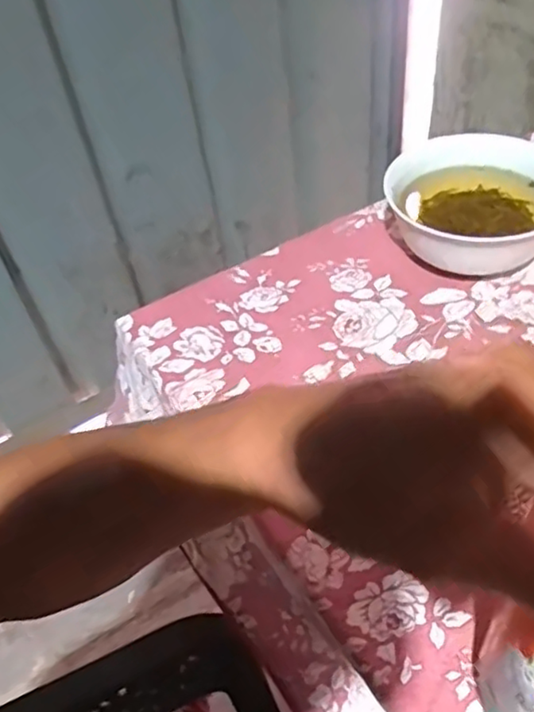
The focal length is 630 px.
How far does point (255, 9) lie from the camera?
119.4 cm

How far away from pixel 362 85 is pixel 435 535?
1.333m

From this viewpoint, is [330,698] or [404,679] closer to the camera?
[404,679]

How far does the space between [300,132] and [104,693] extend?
1201mm

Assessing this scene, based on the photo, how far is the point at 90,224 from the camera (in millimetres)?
1590

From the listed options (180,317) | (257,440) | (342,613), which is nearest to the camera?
(257,440)

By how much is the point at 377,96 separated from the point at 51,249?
2.786 ft

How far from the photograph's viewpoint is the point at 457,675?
1.009ft

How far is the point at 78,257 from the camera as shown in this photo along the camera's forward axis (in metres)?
1.661

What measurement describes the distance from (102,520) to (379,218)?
0.408 meters

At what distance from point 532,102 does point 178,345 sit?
922mm

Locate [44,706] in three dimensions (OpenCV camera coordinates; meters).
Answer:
(-0.161, 0.256, 0.452)

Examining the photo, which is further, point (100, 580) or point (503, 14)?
point (503, 14)

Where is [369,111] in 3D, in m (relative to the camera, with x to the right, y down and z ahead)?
(0.224, -0.518, 1.408)

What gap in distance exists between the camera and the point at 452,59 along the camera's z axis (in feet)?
4.040

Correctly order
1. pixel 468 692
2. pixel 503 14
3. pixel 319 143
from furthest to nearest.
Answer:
pixel 319 143 → pixel 503 14 → pixel 468 692

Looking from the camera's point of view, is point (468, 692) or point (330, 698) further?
point (330, 698)

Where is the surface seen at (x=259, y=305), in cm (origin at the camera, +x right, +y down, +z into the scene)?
(-0.5, -4.0, 53.3)

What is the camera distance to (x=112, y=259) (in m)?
1.489

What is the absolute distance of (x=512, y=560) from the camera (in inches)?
7.22

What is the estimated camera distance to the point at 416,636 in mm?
326

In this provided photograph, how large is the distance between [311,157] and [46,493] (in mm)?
1281

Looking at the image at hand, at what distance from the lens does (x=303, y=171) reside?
1.466m
